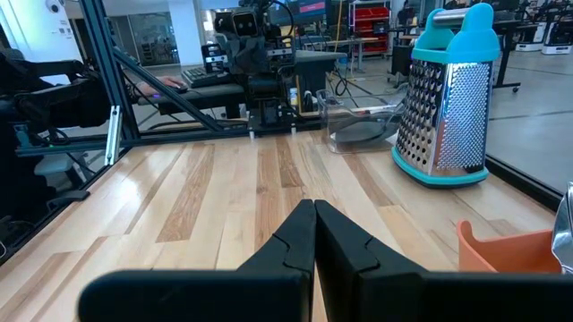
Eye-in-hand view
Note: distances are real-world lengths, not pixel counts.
### Measure the straight-line distance from pixel (540, 139) to pixel (493, 140).
Approximately 40.2 cm

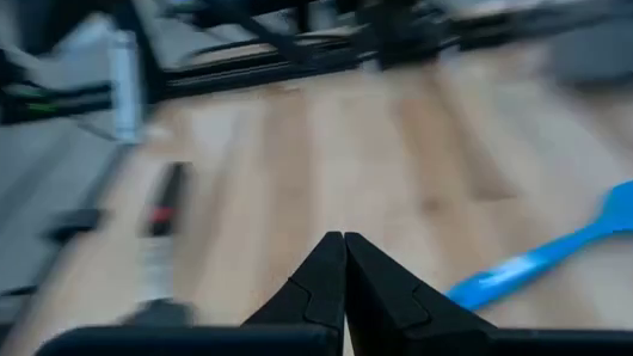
### Measure the straight-line distance from pixel (515, 67) to pixel (405, 22).
Approximately 14.9 cm

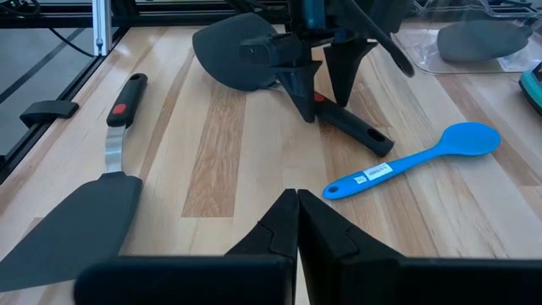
### Measure the straight-line distance from pixel (472, 163) to pixel (511, 235).
Approximately 7.8 cm

